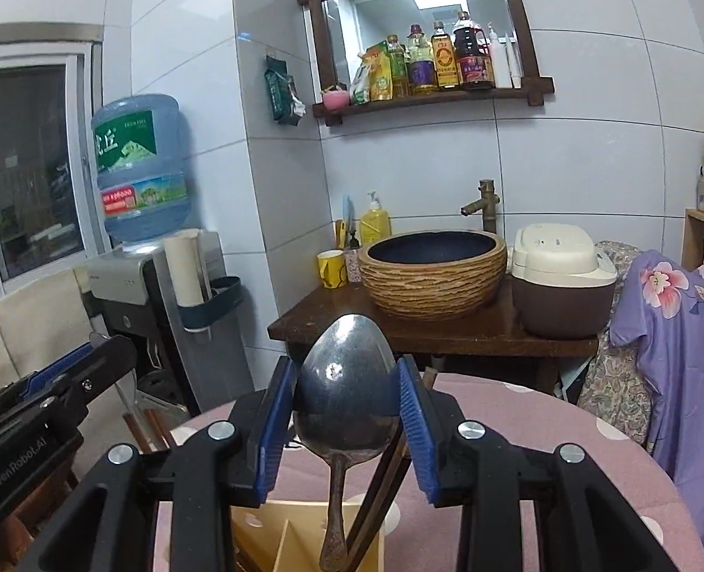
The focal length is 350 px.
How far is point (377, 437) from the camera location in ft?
0.38

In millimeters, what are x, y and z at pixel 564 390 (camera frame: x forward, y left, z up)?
(661, -488, -241)

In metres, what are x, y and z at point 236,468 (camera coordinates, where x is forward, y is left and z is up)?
(0.070, 0.027, -0.043)

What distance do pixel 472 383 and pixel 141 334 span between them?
79.2 cm

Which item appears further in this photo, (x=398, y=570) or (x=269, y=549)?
(x=398, y=570)

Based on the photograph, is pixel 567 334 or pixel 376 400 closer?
pixel 376 400

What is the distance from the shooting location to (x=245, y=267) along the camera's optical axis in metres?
0.93

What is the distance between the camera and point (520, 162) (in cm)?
92.1

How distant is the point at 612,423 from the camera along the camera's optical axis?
1.841 ft

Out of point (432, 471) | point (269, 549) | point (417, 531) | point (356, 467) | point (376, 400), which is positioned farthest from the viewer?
point (356, 467)

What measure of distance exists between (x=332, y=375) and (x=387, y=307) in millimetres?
704

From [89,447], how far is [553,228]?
1436mm

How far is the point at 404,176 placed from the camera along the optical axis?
1.07 metres

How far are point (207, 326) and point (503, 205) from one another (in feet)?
3.01

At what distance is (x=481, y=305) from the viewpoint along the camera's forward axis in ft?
2.53

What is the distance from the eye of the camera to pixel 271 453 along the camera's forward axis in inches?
3.12

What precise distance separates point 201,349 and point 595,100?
1.38 metres

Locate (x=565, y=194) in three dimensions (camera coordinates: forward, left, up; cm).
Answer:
(89.7, -66.6, 27.9)

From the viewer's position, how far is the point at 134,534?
0.05m

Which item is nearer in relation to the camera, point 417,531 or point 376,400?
point 376,400

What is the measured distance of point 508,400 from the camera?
19.01 inches

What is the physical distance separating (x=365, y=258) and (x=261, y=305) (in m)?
0.34

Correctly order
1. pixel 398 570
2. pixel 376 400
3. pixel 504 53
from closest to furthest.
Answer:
1. pixel 376 400
2. pixel 398 570
3. pixel 504 53
